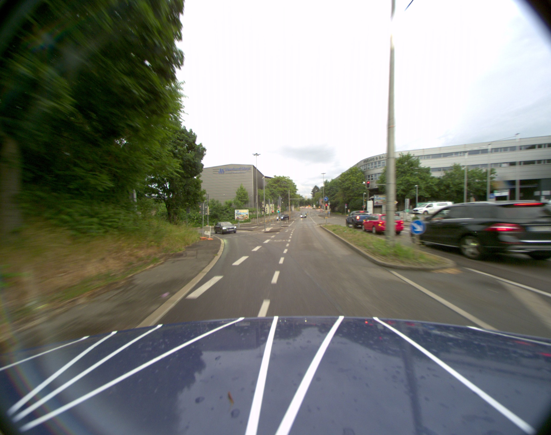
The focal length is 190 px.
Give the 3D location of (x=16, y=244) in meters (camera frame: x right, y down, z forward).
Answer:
(-4.96, 0.47, 3.69)

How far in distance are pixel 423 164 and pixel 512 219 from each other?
58489 millimetres

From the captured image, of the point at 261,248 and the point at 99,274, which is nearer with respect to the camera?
the point at 99,274

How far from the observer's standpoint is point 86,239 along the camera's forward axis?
5956 millimetres

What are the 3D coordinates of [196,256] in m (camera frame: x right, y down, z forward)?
(-3.71, 1.69, 8.93)

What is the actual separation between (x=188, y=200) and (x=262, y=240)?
16839 millimetres

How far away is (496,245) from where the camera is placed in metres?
5.16

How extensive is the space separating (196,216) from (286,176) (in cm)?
3479

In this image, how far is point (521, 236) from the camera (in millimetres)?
4984

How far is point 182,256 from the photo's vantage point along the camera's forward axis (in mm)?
8796

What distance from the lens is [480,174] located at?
4302 cm

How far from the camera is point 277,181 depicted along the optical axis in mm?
70884

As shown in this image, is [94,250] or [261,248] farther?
[261,248]

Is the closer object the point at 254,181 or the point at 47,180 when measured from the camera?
the point at 47,180

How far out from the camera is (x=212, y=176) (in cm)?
5946

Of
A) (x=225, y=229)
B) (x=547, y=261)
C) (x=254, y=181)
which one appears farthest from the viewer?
(x=254, y=181)

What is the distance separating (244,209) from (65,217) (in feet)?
148

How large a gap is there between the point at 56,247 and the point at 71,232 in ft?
2.66

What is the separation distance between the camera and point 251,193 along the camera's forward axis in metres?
58.4

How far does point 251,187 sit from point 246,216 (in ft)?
37.2

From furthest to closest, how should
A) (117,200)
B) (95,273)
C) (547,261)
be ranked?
(117,200) > (547,261) > (95,273)

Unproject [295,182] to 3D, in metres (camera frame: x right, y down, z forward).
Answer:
(6.76, -13.49, 70.18)

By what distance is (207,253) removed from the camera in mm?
9711
